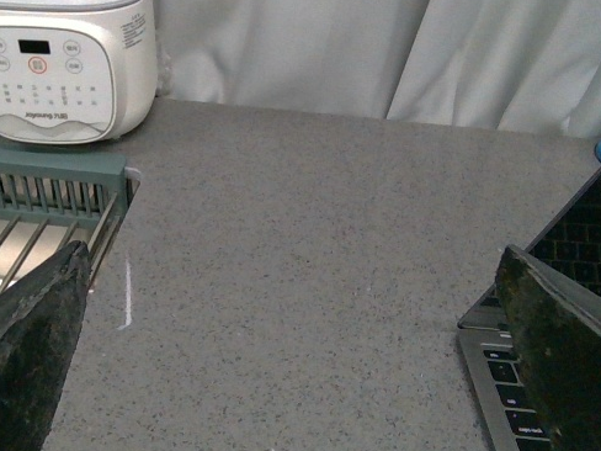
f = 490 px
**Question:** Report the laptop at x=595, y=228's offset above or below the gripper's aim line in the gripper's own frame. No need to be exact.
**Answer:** 10 cm down.

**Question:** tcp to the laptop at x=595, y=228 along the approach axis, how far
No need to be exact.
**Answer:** 14 cm.

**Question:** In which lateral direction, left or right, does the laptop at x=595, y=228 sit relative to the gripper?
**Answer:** Right.

